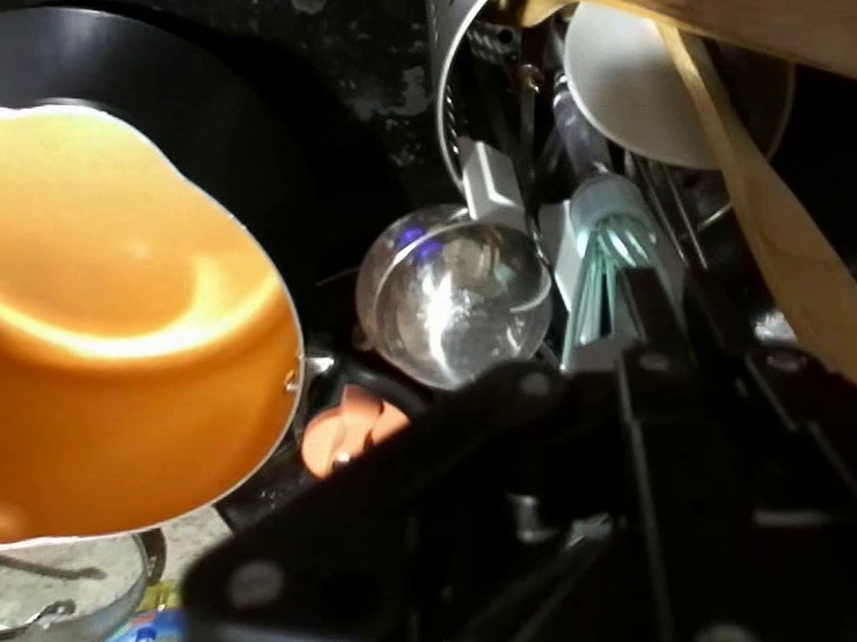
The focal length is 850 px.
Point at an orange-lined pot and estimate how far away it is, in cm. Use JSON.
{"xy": [36, 203], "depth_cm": 45.0}
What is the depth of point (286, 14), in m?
0.428
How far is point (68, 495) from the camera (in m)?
0.417
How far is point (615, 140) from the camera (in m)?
0.289
